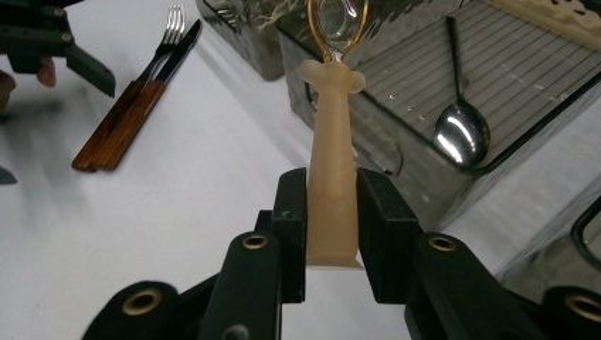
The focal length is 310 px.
(1) At what distance from the camera does the point at [85, 206] appear in centimetres?
Solution: 22.5
(2) The point at [104, 193] and the point at [542, 177]: distance in centimetres?
Solution: 31.0
(3) Depth-wise, the point at [542, 177] or the point at [454, 89]: which comes first?
Solution: point at [542, 177]
(4) The point at [41, 177] is how far from the camera in centimetres?
Solution: 24.3
(5) How far is the point at [104, 193] from me, looking through this camera in centimetres?
Solution: 23.0
(6) If I'm looking through this camera, how far away is the point at [379, 84] in centimetres?
Solution: 26.4
(7) If you measured straight from the point at [41, 177] to the point at [379, 84] with a ruler, what would you get in centimetres?
Solution: 28.6
